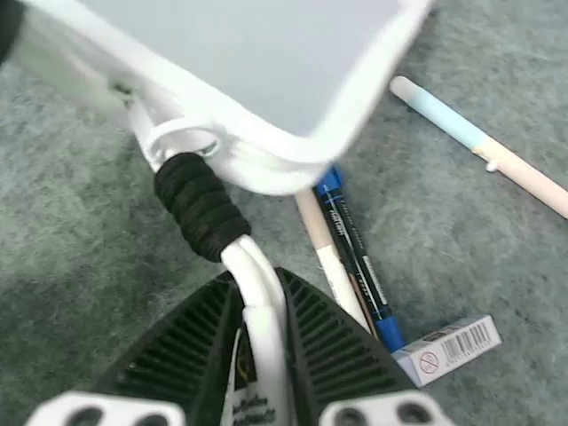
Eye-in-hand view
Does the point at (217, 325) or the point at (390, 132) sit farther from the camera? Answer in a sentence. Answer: When the point at (217, 325) and the point at (390, 132) are compared by camera distance, the farther is the point at (390, 132).
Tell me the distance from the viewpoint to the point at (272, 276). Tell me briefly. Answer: The point at (272, 276) sits 11.7 cm from the camera.
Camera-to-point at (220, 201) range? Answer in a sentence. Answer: From where the picture was taken, the point at (220, 201) is about 11.8 cm away.
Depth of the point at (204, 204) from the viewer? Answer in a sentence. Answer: By my estimate, the point at (204, 204) is 11.5 cm from the camera.
